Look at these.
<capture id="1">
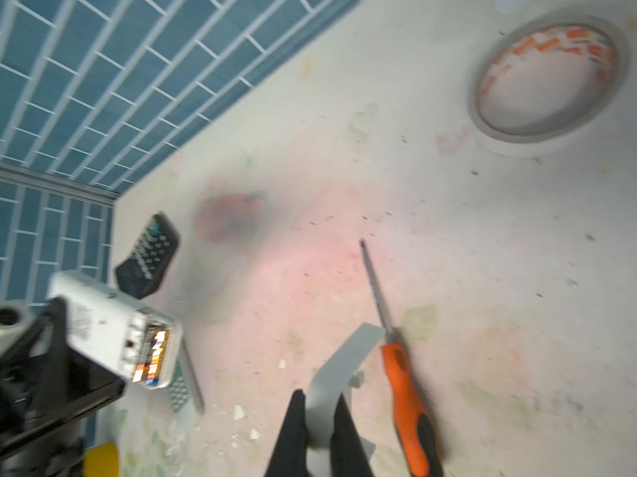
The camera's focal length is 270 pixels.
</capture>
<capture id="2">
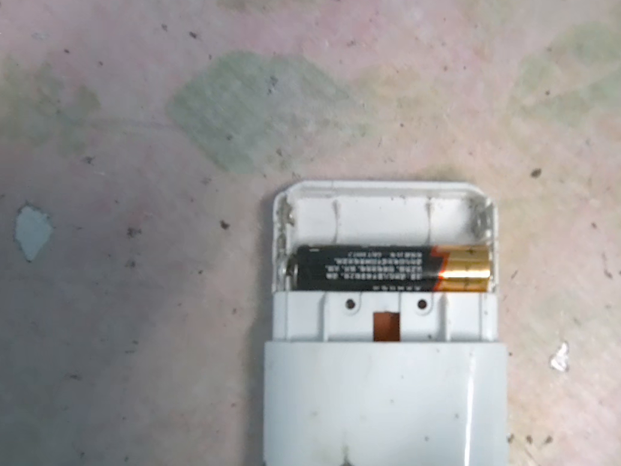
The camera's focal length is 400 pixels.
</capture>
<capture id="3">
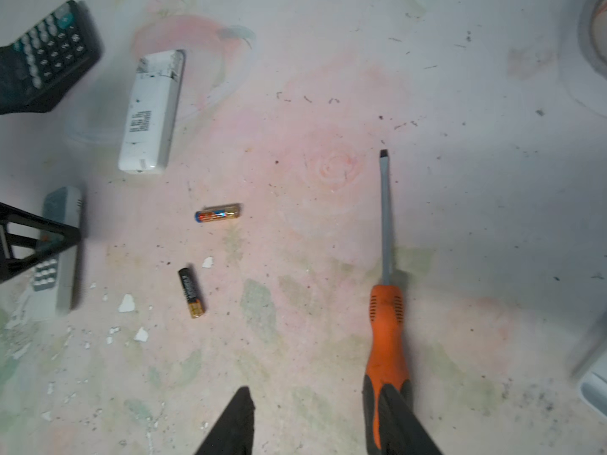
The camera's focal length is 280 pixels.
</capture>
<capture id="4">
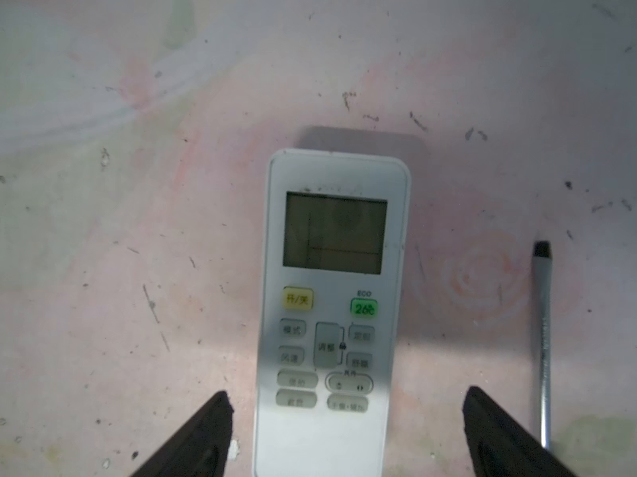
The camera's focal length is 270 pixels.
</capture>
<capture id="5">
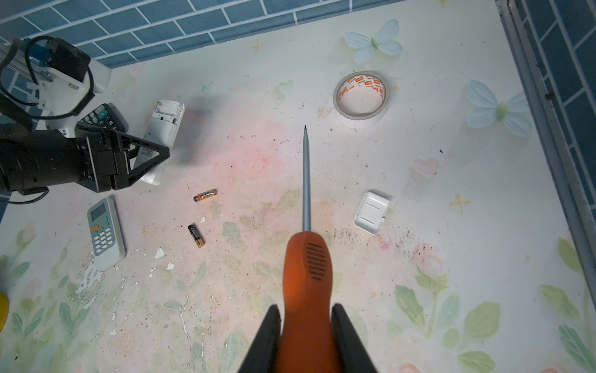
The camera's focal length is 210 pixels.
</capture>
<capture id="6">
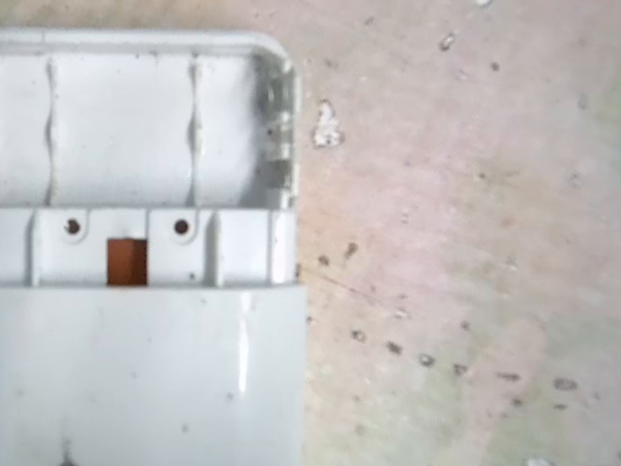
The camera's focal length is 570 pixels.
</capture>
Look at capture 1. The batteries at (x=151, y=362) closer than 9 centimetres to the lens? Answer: No.
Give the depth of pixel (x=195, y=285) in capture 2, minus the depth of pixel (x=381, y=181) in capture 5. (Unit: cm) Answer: -22.7 centimetres.
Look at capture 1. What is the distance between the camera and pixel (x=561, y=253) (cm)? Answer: 20.1 centimetres.
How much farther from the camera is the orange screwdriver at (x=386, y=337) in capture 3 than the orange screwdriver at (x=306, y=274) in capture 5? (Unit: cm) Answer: 10.1 centimetres.
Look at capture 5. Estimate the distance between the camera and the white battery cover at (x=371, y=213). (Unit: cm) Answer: 32.5 centimetres.
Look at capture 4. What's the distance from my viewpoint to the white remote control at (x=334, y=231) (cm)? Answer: 10.5 centimetres.
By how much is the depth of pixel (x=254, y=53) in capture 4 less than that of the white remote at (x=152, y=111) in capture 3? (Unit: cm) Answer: 18.7 centimetres.
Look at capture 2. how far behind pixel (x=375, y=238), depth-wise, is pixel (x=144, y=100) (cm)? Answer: 2.4 centimetres.
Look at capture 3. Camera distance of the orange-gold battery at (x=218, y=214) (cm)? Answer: 26.1 centimetres.
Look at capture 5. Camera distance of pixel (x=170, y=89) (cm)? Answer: 50.2 centimetres.
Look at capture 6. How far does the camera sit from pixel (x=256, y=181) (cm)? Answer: 9.5 centimetres.
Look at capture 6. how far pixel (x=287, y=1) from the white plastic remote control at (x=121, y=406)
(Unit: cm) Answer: 6.6 centimetres.
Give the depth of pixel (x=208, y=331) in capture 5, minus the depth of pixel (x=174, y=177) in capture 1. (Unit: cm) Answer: -22.7 centimetres.
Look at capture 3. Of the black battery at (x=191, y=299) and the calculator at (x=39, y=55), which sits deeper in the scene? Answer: The calculator.
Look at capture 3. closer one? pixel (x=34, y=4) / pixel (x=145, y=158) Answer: Pixel (x=145, y=158).
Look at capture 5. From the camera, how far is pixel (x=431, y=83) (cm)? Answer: 36.1 centimetres.
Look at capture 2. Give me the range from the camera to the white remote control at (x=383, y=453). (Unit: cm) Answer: 7.7 centimetres.
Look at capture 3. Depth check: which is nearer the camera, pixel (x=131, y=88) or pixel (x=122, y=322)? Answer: Pixel (x=122, y=322).
